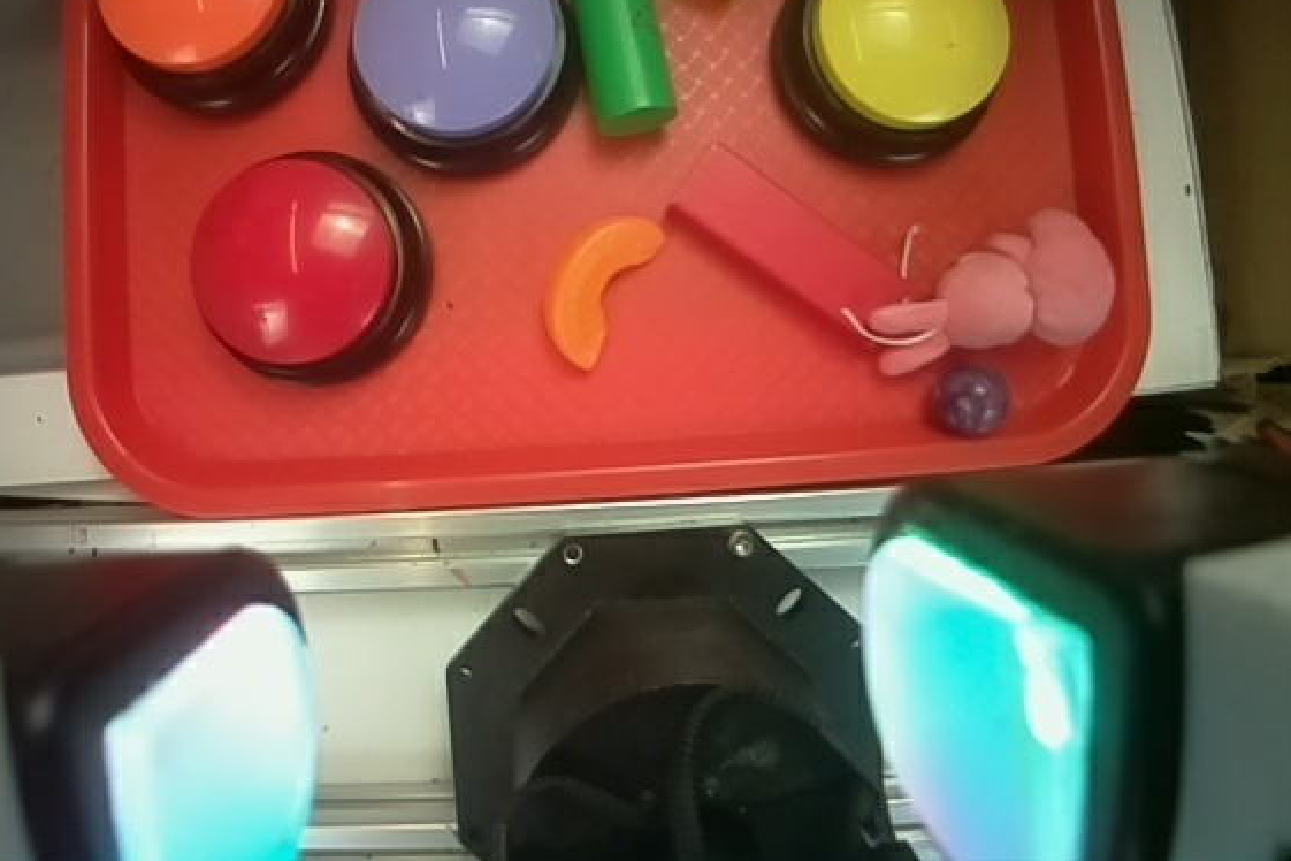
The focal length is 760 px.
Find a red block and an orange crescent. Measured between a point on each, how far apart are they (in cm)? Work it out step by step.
Red block: pixel (785, 247), depth ~ 27.9 cm
Orange crescent: pixel (576, 282), depth ~ 27.7 cm
Offset in the image plane ~ 7.8 cm
Depth offset = 27.9 - 27.7 = 0.2 cm
Total distance = sqrt(offset in the image plane**2 + depth offset**2) = sqrt(7.8**2 + 0.2**2) = 7.8 cm
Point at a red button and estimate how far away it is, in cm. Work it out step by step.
Pixel: (304, 261)
Opposite edges: (192, 268), (429, 268)
Size in pixels = 429 - 192 = 237 px
Real size ~ 8.0 cm
Depth = focal length * real size / size in pixels = 760 * 8.0 / 237 = 25.7 cm
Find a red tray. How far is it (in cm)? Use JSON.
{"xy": [132, 431], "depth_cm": 27.5}
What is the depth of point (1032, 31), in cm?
30.3
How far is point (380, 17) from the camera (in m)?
0.258
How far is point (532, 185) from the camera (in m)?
0.291
